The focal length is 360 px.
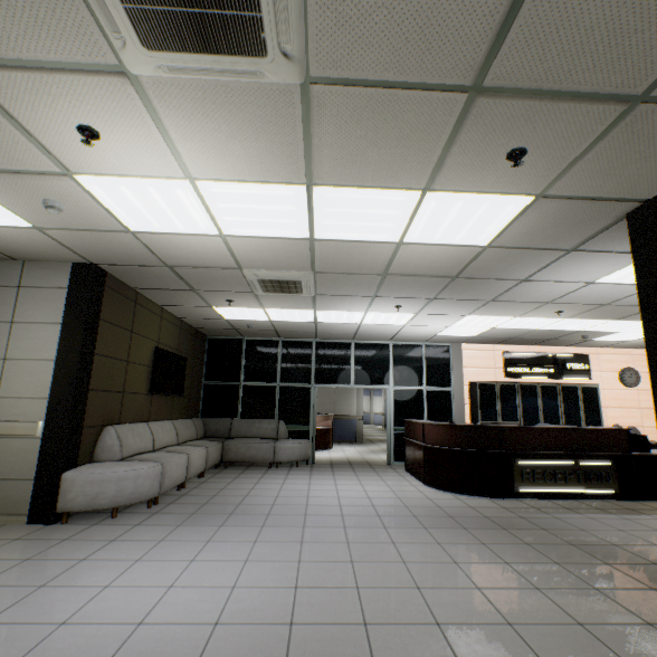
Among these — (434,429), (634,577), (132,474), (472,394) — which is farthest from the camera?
(472,394)

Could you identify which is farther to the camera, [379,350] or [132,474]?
[379,350]

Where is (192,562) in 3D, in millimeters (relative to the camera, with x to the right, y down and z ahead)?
(-1254, 2171, 3280)

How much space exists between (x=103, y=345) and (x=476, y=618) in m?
5.42

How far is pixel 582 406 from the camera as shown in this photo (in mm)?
9133

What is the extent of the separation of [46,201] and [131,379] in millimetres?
3347

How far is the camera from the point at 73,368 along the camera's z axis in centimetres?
465

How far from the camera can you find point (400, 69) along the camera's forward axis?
2022mm

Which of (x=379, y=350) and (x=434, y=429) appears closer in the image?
(x=434, y=429)

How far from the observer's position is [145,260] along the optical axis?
4820 mm

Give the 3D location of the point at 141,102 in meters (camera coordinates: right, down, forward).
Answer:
(-1.17, -1.42, 2.31)

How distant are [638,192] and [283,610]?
172 inches

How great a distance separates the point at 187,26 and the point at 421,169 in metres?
1.77

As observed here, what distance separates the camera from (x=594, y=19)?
1.73 meters

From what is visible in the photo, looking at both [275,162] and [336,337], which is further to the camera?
[336,337]

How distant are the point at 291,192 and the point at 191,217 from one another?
116 cm

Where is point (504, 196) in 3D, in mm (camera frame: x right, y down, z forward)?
(1550, -1160, 3144)

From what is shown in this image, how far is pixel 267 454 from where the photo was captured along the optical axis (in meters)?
8.38

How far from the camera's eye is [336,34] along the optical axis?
1.85 meters

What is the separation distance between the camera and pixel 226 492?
19.6 ft

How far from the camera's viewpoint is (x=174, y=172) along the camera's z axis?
2.98 meters

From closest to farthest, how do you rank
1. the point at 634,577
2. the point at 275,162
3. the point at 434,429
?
the point at 275,162 < the point at 634,577 < the point at 434,429

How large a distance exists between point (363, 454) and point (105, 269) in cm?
895
